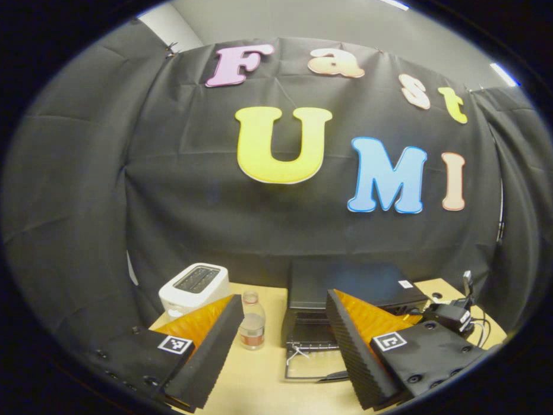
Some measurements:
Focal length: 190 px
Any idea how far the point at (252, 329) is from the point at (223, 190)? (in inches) 20 in
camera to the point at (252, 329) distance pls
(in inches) 13 in
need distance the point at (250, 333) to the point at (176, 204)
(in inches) 23 in
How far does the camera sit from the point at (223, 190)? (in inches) 26 in
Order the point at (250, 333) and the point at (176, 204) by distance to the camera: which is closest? The point at (250, 333)
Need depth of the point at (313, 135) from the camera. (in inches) 25 in
